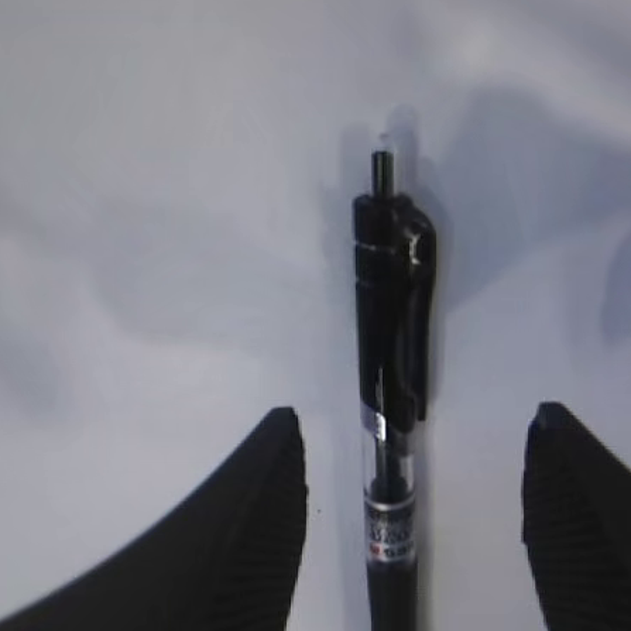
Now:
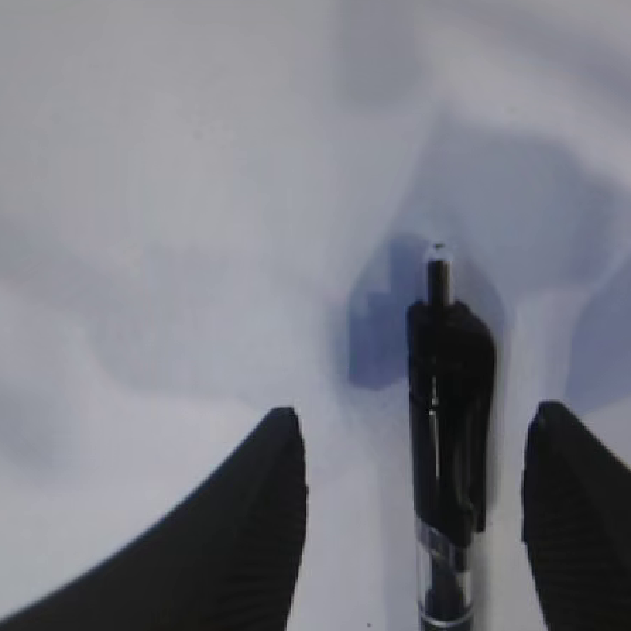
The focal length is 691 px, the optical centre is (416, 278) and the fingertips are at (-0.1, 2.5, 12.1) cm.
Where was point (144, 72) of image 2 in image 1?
out of view
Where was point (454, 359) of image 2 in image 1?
[397, 247]
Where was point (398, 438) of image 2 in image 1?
[346, 331]
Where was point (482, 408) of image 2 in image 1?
[423, 296]
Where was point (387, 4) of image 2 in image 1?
out of view
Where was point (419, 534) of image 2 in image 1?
[365, 419]
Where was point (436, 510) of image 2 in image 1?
[381, 396]
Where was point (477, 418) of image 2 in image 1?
[419, 306]
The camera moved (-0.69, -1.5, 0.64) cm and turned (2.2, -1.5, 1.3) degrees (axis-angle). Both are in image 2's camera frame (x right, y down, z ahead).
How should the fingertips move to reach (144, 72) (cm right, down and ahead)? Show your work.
Match in image 1: out of view, so can't triangulate
Depth by eye: about 11.9 cm
Right of the camera = (x - centre x) * depth / focal length = (144 - 416) * 11.9 / 691 = -4.7 cm
Down from the camera = (y - centre y) * depth / focal length = (72 - 278) * 11.9 / 691 = -3.5 cm
From the fingertips = (right, down, depth) - fingertips = (-4.7, -3.5, 11.9) - (-0.1, 2.5, 12.1) = (-4.6, -6.0, -0.2) cm
Between the fingers? no
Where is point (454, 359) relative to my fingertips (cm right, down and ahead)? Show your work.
Match in image 1: (397, 247)
Lens distortion: small
With the camera's turn undone = (397, 247) rotated by (-2.2, 1.5, -1.3) degrees = (415, 274)
Disparity in y = 274 - 359 = -85 px
Pixels from centre = 274 - 278 = -4 px
Depth = (focal length * move down - pixels from centre * move ahead) / disparity = (691 * (-1.5) - (-4) * 0.64) / (-85) = (-1036.5 - (-2.56)) / (-85) = -1033.94 / (-85) = 12.2 cm
Right of the camera = (x - centre x) * depth / focal length = (454 - 416) * 12.2 / 691 = 0.7 cm
Down from the camera = (y - centre y) * depth / focal length = (359 - 278) * 12.2 / 691 = 1.4 cm
From the fingertips = (right, down, depth) - fingertips = (0.7, 1.4, 12.2) - (-0.1, 2.5, 12.1) = (0.8, -1.1, 0.1) cm
Between the fingers? maybe
